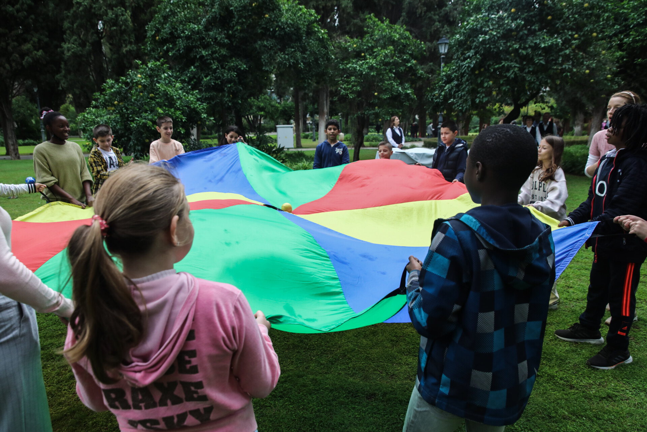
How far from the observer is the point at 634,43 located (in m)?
9.93

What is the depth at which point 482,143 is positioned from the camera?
4.22ft

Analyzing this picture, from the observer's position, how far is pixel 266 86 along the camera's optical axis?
13375 millimetres

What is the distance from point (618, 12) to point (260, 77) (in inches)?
373

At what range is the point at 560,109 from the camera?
24594 millimetres

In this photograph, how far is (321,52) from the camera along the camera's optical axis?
40.8 feet

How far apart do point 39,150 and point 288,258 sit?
2.77 meters

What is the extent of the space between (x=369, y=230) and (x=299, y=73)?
34.3 ft

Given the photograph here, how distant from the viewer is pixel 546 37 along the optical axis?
9.00 meters

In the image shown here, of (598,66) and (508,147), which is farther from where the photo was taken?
(598,66)

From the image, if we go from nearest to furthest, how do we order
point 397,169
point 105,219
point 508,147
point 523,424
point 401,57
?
point 105,219 < point 508,147 < point 523,424 < point 397,169 < point 401,57

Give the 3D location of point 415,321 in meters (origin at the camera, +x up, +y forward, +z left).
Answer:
(-0.32, 1.26, -0.28)

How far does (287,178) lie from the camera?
4.07 meters

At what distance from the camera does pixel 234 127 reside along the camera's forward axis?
19.1ft

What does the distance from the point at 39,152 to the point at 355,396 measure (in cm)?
330

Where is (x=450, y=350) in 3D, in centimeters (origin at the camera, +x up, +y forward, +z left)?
(-41, 127, -39)

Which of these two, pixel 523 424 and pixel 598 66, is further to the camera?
pixel 598 66

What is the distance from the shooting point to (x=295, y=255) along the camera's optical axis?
2.23 meters

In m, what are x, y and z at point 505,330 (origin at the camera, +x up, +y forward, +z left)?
(-0.34, 1.24, -0.55)

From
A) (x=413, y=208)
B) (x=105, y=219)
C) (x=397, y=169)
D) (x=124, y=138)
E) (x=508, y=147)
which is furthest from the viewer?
(x=124, y=138)

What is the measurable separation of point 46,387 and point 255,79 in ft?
35.7

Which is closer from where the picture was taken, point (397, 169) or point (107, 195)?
point (107, 195)

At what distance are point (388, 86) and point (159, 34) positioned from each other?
690 cm
